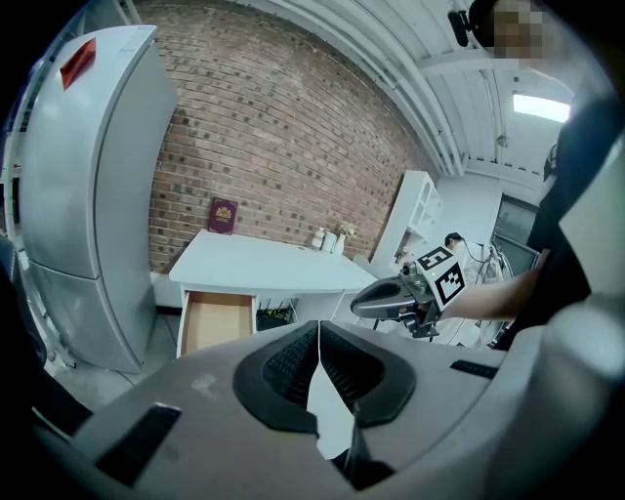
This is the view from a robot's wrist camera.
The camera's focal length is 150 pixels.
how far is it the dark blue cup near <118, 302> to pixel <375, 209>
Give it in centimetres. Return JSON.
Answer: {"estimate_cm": null}
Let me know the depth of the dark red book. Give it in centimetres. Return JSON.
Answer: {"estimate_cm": 83.8}
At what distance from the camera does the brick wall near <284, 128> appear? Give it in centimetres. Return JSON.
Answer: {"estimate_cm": 82.6}
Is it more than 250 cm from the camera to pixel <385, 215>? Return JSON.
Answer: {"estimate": false}
